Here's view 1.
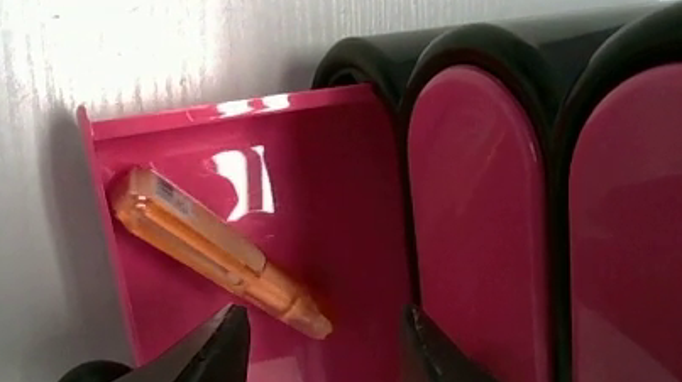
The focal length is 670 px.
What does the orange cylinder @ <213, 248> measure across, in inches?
0.7 inches.
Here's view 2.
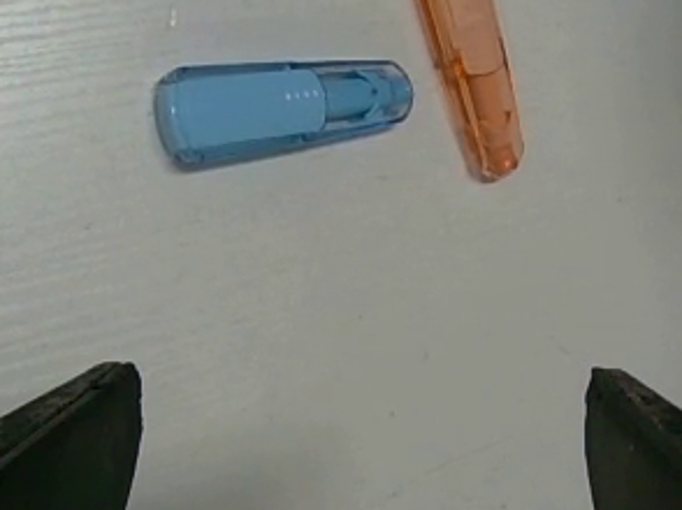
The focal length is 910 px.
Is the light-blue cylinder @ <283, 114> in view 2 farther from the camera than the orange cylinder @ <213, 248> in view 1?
Yes.
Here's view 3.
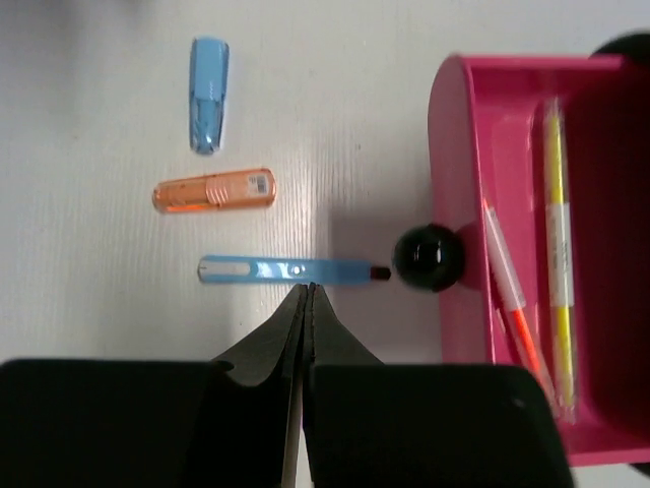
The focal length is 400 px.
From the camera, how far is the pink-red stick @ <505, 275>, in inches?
7.3 inches.
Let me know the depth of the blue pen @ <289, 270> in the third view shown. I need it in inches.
11.5 inches.
